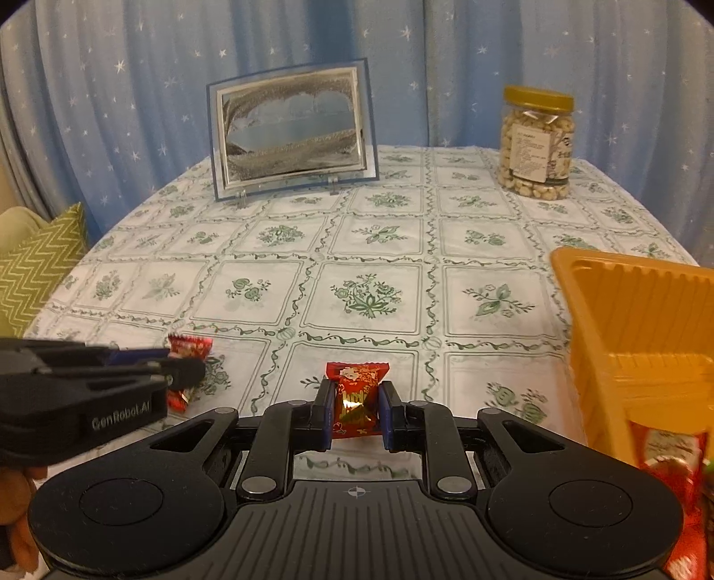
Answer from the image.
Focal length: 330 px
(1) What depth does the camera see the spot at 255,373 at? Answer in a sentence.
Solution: The spot at 255,373 sits 205 millimetres from the camera.
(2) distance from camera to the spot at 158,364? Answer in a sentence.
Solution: Judging by eye, the spot at 158,364 is 148 millimetres from the camera.
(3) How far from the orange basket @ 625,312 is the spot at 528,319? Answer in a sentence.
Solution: The spot at 528,319 and the orange basket @ 625,312 are 72 millimetres apart.
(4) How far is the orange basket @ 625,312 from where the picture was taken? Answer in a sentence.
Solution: Looking through the camera, the orange basket @ 625,312 is about 163 millimetres away.
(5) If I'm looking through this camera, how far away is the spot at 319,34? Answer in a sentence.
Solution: From the lens, the spot at 319,34 is about 504 millimetres away.
